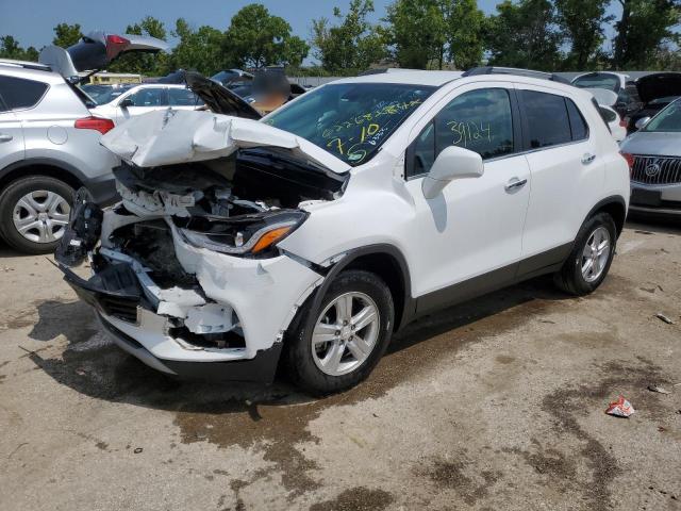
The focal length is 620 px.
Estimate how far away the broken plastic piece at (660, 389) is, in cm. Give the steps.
Edges: (647, 387), (670, 392)
True size: about 14.4 cm
Apparent size = sqrt((670 - 647)^2 + (392 - 387)^2) = 24 px
Depth = focal length * true size / apparent size = 620 * 14.4 / 24 = 372.0 cm
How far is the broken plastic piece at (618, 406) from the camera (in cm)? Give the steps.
Edges: (605, 410), (635, 410)
True size: about 16.8 cm
Apparent size = 635 - 605 = 30 px
Depth = focal length * true size / apparent size = 620 * 16.8 / 30 = 347.2 cm
